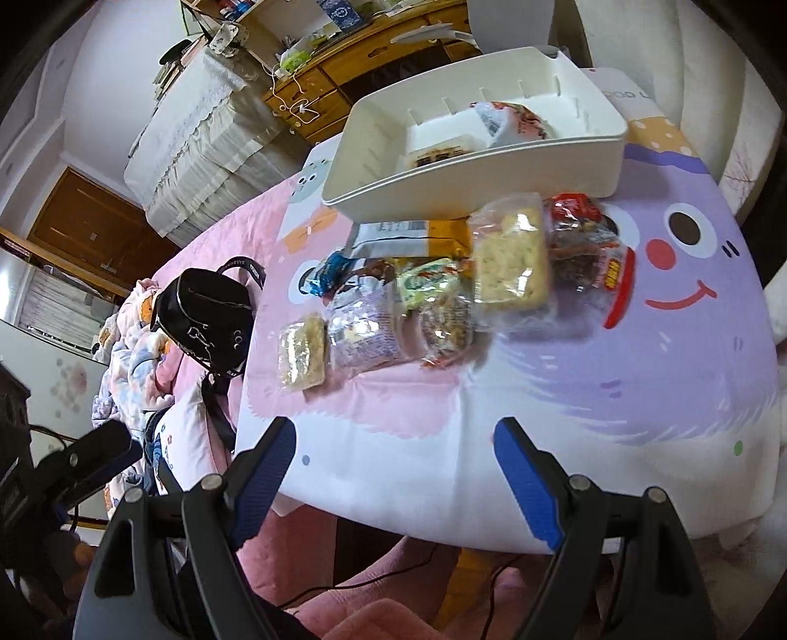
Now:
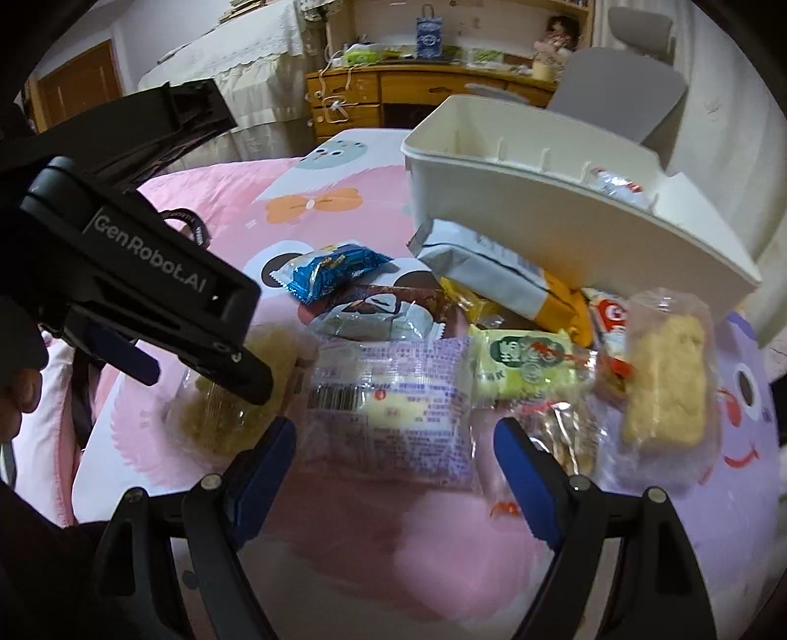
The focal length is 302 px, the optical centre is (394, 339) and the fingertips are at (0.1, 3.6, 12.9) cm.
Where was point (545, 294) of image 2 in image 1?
[426, 240]
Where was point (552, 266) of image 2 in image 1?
[441, 212]
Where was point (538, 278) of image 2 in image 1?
[423, 231]
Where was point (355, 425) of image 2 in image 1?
[346, 344]
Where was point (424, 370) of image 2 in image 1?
[365, 310]
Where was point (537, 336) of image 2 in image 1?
[426, 266]
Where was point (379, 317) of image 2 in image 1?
[352, 290]
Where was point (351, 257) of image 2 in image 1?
[334, 262]
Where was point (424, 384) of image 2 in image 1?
[366, 317]
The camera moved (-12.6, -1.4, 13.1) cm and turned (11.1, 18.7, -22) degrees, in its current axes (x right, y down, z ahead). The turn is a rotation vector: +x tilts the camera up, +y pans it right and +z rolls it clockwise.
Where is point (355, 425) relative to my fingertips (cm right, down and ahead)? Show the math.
Match in image 1: (346, 344)
Lens distortion: small
Without the rotation = (346, 344) rotated by (-11.1, -18.7, 22) degrees = (226, 365)
Shift in x = 226 - 355 = -129 px
Pixels from centre = 226 - 394 = -168 px
Depth = (focal length * move right - pixels from centre * move ahead) / shift = (302 * (-12.6) - (-168) * 13.1) / (-129) = (-3805.2 - (-2200.8)) / (-129) = -1604.4 / (-129) = 12.4 cm
Right of the camera ≈ -1.7 cm
Down from the camera ≈ 3.7 cm
Offset = (right, down, depth) - fingertips = (-1.7, 3.7, 12.4) - (0.1, 3.6, 12.9) = (-1.8, 0.1, -0.5) cm
If I closed now, would that point be between the fingertips? yes
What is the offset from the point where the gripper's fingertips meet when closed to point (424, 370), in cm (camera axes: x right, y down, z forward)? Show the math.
Match in image 1: (365, 310)
Lens distortion: small
Without the rotation = (365, 310) rotated by (-11.1, -18.7, 22) degrees = (264, 338)
Shift in x = 264 - 424 = -160 px
Pixels from centre = 264 - 394 = -130 px
Depth = (focal length * move right - pixels from centre * move ahead) / shift = (302 * (-12.6) - (-130) * 13.1) / (-160) = (-3805.2 - (-1703)) / (-160) = -2102.2 / (-160) = 13.1 cm
Right of the camera = (x - centre x) * depth / focal length = (424 - 394) * 13.1 / 302 = 1.3 cm
Down from the camera = (y - centre y) * depth / focal length = (370 - 339) * 13.1 / 302 = 1.3 cm
Offset = (right, down, depth) - fingertips = (1.3, 1.3, 13.1) - (0.1, 3.6, 12.9) = (1.2, -2.3, 0.2) cm
If I closed now, would that point be between the fingertips? no
